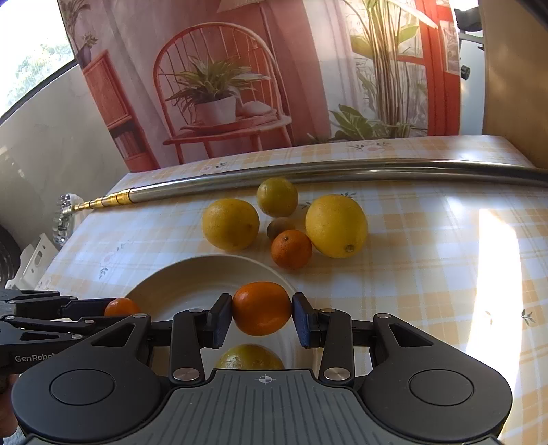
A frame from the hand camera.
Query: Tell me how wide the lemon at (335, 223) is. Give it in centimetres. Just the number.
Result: 5.4
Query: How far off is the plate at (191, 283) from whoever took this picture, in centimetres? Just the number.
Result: 24.1
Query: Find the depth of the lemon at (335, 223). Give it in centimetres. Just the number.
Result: 20.4
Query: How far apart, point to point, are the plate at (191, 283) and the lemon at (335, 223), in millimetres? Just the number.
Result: 146
